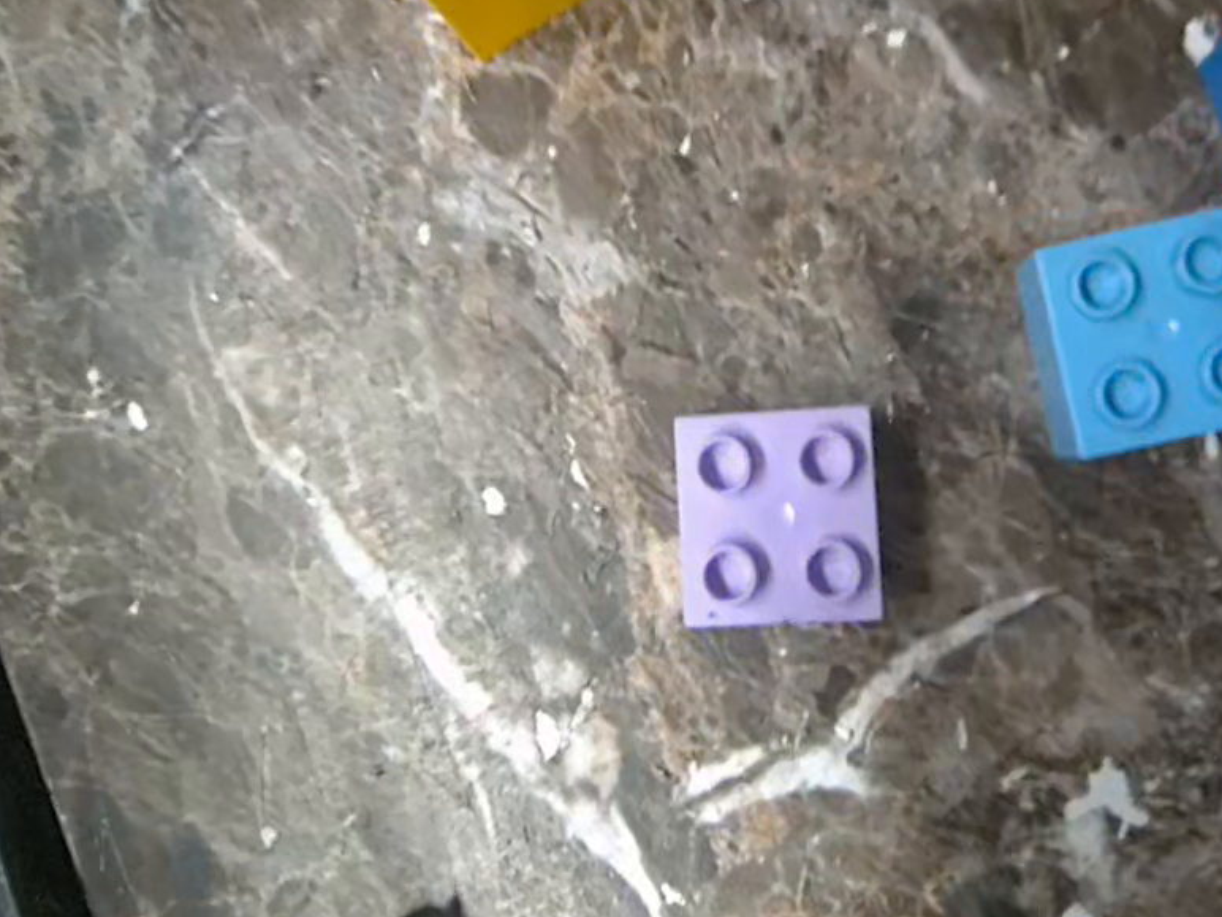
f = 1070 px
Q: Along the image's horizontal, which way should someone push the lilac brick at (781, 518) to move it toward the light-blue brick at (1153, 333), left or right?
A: right
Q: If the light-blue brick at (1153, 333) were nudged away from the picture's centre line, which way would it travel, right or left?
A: right
